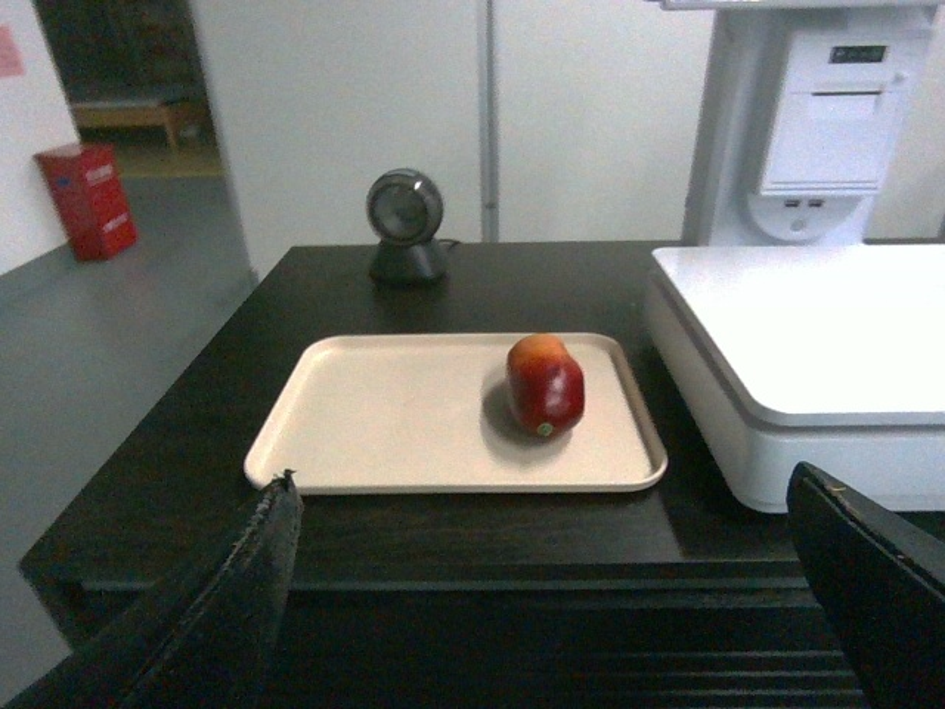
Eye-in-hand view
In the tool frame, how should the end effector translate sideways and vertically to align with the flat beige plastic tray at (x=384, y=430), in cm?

8.9 cm left, 21.5 cm down.

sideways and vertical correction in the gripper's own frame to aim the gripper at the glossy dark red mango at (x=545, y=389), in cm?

3.5 cm right, 16.3 cm down.

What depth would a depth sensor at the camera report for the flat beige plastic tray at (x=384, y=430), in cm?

47.5 cm.

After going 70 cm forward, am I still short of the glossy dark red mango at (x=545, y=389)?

No.

